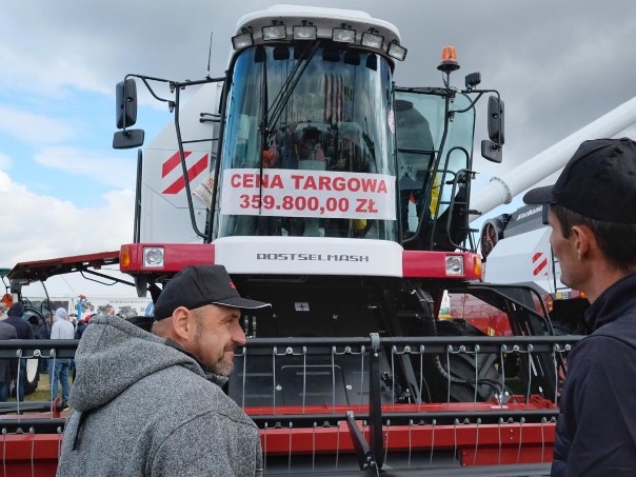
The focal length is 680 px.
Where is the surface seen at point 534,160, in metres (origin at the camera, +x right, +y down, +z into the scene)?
(3.00, -1.08, 9.44)

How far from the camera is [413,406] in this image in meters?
4.01

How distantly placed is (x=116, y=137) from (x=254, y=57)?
1221 millimetres

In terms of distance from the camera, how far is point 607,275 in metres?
1.35

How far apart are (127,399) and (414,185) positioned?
5.42 m

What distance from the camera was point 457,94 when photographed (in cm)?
653

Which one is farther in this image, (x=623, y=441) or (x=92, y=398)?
(x=92, y=398)

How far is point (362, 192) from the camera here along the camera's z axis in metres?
5.03

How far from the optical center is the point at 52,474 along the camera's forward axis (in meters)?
3.78

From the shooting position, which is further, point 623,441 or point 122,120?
point 122,120

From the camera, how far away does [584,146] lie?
1375 millimetres

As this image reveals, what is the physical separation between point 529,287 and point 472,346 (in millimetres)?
2182

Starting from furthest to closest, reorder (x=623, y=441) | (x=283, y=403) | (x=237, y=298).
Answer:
(x=283, y=403) > (x=237, y=298) > (x=623, y=441)

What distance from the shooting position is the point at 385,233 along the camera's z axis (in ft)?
16.8

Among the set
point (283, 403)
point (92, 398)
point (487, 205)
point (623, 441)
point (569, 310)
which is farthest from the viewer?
point (569, 310)

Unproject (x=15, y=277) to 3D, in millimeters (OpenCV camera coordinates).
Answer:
(-4420, 566, 10005)

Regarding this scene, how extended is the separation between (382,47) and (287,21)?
0.76 m

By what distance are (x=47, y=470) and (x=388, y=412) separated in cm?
189

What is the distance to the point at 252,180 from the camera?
4.97 metres

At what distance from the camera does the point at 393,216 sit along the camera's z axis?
17.0 feet

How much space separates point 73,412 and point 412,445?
2588 millimetres

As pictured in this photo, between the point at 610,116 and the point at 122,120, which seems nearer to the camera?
the point at 122,120

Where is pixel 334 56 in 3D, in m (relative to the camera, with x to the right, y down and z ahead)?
(0.12, -1.39, 5.17)
